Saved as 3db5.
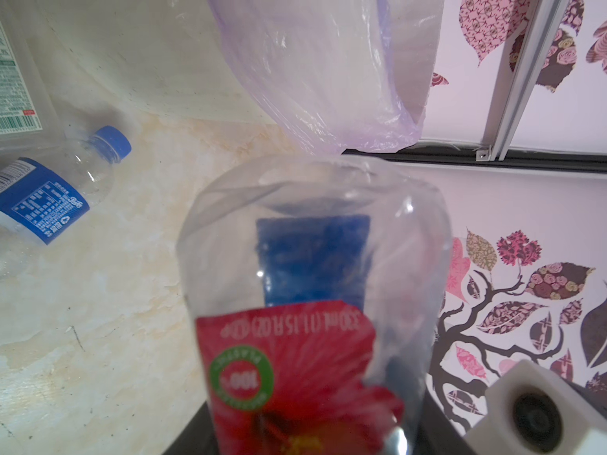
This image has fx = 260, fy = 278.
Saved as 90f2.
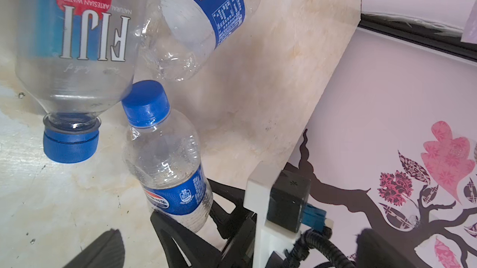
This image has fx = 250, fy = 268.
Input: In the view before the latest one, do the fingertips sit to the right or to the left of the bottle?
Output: right
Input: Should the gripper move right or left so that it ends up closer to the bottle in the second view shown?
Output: left
